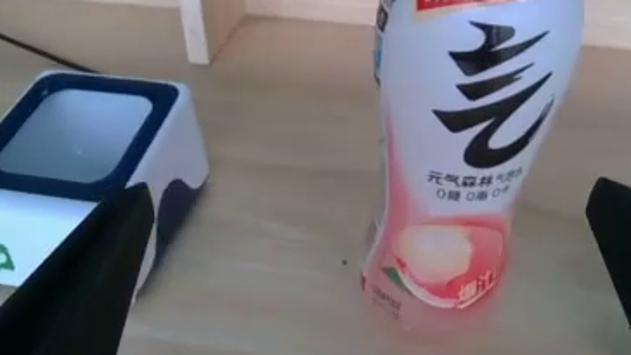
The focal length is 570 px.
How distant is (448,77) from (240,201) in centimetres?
17.2

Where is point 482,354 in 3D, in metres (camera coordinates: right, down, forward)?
(0.071, 0.075, 0.230)

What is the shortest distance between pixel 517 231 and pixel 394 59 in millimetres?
155

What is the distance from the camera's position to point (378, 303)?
243mm

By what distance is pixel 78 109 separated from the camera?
29.0 cm

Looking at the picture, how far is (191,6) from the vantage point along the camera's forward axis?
0.40 meters

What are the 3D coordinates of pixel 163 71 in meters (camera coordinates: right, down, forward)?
(-0.109, -0.076, 0.420)

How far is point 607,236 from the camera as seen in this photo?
0.11 m

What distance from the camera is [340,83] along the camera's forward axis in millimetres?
401

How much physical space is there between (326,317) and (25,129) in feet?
0.56

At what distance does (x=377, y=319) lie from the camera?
24.5 centimetres

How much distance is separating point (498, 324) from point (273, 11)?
33.7cm

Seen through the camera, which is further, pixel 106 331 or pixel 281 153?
pixel 281 153

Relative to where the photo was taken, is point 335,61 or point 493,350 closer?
point 493,350

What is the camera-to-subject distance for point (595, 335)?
0.24 metres

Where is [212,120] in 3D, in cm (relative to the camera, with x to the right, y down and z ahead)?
(-6.6, -3.6, 37.2)

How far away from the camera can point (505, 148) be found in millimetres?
179

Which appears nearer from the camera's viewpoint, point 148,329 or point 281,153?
point 148,329

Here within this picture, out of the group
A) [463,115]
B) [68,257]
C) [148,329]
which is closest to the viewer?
[68,257]

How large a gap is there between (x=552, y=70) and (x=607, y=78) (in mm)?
283

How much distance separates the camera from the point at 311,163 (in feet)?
1.10

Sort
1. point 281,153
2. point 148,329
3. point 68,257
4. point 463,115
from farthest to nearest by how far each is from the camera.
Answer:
point 281,153
point 148,329
point 463,115
point 68,257

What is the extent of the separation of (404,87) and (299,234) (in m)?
0.13
